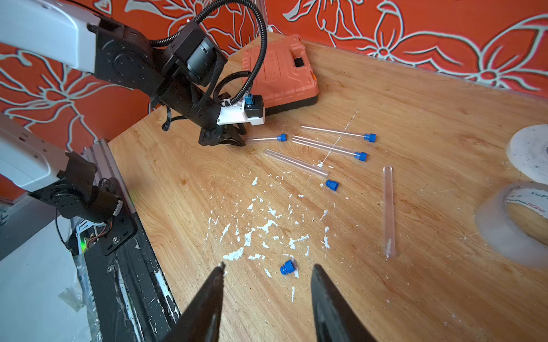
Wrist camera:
gripper to the loose blue stopper located at (287, 268): go left or go right? -> right
Along the direction of approach, how far does the loose blue stopper located at (287, 268) lie ahead of the tips? (in mm) Number only. -> 136
